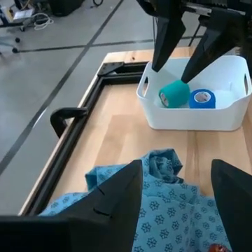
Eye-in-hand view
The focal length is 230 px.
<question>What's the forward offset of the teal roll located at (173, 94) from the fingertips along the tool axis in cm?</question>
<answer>34.3cm.</answer>
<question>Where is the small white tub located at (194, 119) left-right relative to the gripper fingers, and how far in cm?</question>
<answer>Right by 5.4cm.</answer>
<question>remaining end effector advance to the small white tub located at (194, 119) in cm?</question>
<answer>28.6cm.</answer>
